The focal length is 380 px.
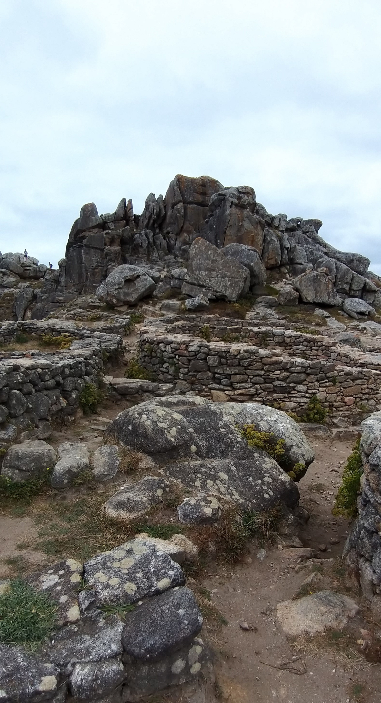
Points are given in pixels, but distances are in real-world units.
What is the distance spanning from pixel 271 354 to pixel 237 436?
18.6 ft

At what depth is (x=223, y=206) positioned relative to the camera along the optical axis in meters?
40.8

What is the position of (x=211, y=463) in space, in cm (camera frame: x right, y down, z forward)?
(35, 184, 628)

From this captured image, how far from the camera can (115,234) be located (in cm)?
4228

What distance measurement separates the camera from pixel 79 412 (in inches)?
360

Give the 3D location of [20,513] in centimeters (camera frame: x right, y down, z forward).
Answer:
(-235, 225, 532)

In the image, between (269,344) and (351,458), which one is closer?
(351,458)

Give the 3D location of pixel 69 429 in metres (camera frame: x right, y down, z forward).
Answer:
(-2.60, 1.69, 8.27)

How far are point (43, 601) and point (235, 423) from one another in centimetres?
425

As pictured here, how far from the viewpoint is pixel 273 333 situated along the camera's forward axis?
17422mm

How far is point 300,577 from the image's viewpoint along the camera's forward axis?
4.77 m

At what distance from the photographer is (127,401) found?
1136 cm

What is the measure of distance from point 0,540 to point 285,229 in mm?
48851

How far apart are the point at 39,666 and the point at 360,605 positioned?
3.26m

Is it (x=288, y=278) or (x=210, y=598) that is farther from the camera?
(x=288, y=278)

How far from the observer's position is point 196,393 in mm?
12383

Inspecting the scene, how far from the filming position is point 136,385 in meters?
11.6

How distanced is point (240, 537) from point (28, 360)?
5.67 m

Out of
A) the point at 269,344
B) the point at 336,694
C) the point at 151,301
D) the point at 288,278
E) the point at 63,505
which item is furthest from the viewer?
the point at 288,278

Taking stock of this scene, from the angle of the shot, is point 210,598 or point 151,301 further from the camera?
point 151,301

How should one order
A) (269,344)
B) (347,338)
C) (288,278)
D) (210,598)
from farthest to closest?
(288,278)
(347,338)
(269,344)
(210,598)

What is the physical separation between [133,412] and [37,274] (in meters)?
49.5

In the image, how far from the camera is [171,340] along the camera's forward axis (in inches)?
515
